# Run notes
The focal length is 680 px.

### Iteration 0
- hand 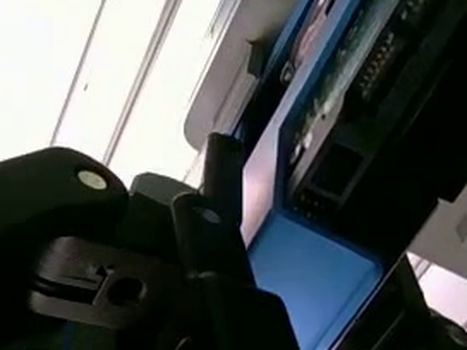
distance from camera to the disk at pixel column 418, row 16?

Roughly 0.101m.

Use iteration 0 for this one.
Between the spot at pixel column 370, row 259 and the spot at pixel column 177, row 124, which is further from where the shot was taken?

The spot at pixel column 177, row 124.

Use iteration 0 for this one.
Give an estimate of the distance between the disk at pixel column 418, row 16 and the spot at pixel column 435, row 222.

Roughly 0.182m.


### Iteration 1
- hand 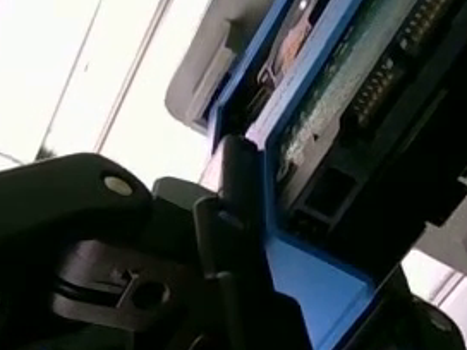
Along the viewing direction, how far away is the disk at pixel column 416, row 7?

Roughly 0.111m.

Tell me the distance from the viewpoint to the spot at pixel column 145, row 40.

Roughly 0.290m.

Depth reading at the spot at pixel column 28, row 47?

Roughly 0.293m.

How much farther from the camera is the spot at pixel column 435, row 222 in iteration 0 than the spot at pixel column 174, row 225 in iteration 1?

0.155m.


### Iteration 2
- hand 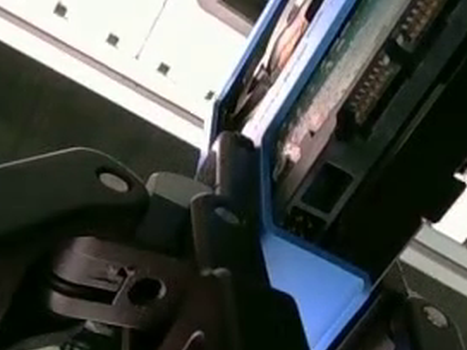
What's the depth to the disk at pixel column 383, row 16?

Roughly 0.125m.

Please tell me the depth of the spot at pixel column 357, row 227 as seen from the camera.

Roughly 0.129m.

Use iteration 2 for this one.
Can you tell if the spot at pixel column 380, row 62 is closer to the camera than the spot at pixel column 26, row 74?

Yep.

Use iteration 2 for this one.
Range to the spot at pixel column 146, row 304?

Roughly 0.110m.

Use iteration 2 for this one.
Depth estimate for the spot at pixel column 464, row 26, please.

Roughly 0.114m.

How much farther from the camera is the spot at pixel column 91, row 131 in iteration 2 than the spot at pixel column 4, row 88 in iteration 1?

1.092m.

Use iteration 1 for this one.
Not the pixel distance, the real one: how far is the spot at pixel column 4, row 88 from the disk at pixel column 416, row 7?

Roughly 0.230m.

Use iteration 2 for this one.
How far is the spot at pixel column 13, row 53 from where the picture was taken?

Roughly 1.339m.

